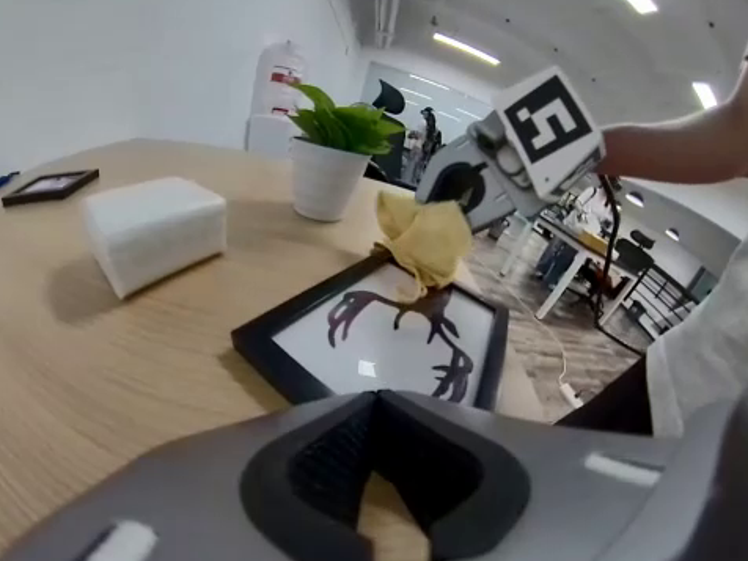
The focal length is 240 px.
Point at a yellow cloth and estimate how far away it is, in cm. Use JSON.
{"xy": [429, 238], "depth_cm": 21.4}
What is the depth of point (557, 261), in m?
2.381
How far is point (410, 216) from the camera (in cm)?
22.9
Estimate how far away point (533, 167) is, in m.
0.146
